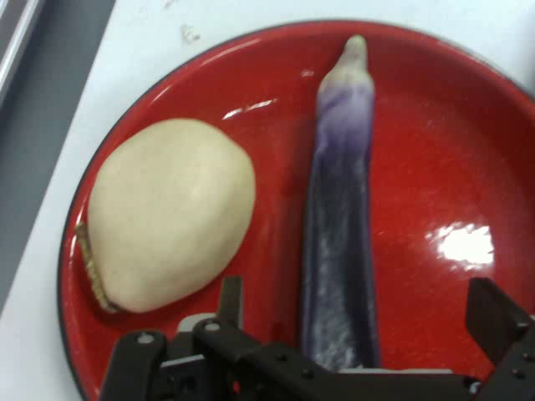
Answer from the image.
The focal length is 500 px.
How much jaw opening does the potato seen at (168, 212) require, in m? Approximately 0.085 m.
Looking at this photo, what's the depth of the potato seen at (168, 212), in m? Approximately 0.208 m.
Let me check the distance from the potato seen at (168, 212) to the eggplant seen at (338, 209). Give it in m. Approximately 0.075 m.
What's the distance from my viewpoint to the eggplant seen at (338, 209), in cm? Approximately 22.6 cm.
